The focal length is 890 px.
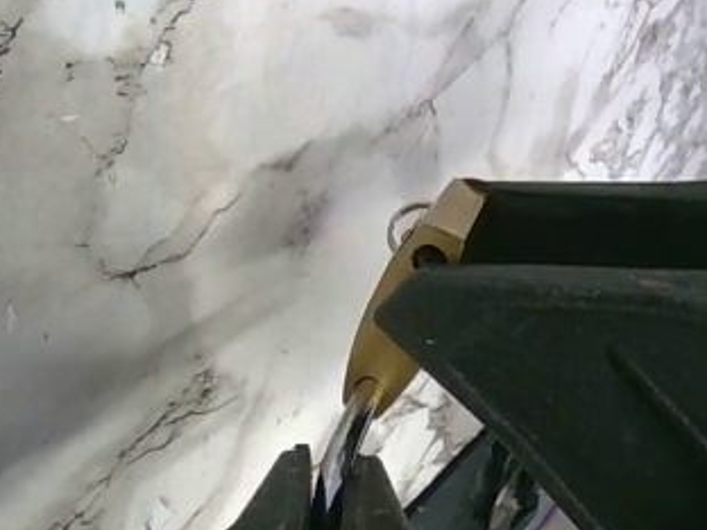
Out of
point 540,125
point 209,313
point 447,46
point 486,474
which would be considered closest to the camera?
point 209,313

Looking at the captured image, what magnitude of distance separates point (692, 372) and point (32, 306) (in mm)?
97

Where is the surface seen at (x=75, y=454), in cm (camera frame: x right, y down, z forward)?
(-4.8, 3.3, 15.2)

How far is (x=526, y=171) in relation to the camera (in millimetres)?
306

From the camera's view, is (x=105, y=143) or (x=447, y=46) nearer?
(x=105, y=143)

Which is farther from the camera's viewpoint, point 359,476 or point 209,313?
point 209,313

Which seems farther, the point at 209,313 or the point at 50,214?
the point at 209,313

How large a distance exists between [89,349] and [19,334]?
16mm

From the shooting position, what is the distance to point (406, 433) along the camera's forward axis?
0.977 feet

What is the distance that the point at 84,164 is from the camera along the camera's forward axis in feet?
0.432

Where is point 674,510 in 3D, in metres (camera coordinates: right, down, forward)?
(0.049, 0.037, 0.131)

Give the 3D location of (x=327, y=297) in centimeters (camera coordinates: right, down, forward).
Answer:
(-0.6, 0.8, 21.2)

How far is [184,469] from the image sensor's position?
0.184 meters

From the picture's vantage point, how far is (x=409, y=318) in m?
0.138

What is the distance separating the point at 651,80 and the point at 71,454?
1.103ft

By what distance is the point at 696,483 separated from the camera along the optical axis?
129 millimetres

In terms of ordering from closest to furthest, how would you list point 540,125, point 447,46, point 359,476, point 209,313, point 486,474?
point 359,476 < point 209,313 < point 447,46 < point 540,125 < point 486,474

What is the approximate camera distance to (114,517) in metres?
0.168

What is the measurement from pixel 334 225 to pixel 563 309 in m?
0.082

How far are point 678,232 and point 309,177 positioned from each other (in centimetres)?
7.3

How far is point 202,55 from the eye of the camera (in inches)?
5.75

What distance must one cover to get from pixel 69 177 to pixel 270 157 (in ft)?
0.163

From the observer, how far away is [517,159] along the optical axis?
0.293 meters
